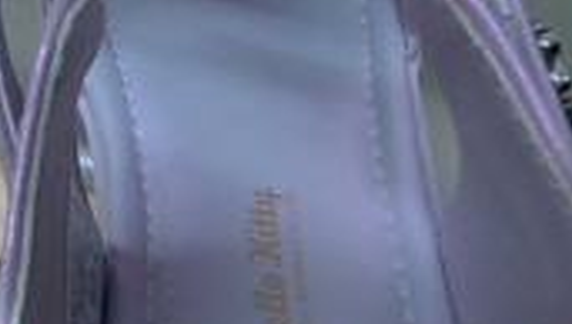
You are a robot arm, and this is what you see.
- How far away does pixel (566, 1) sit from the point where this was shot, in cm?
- 21.7 cm
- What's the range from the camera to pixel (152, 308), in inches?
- 3.6 in
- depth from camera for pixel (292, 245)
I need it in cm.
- 9.6 cm
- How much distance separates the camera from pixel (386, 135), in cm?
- 10.3 cm
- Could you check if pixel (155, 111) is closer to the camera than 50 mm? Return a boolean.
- False
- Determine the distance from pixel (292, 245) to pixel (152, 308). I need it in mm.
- 20 mm
